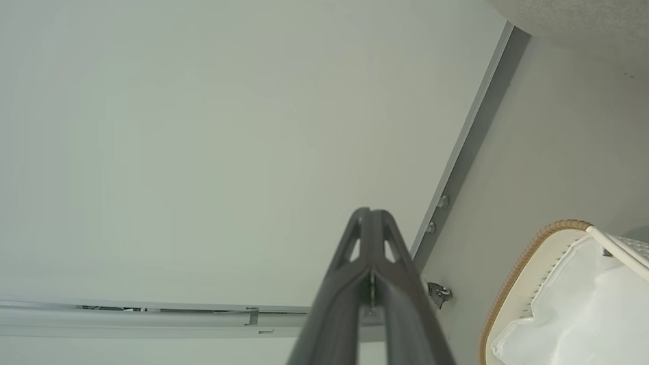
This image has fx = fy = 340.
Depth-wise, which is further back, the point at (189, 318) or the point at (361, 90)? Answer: point at (189, 318)
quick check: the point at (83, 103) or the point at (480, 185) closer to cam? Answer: point at (83, 103)
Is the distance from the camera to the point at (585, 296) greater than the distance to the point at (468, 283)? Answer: No.
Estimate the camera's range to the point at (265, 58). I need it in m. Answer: 0.672
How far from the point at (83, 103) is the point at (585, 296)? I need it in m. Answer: 0.900
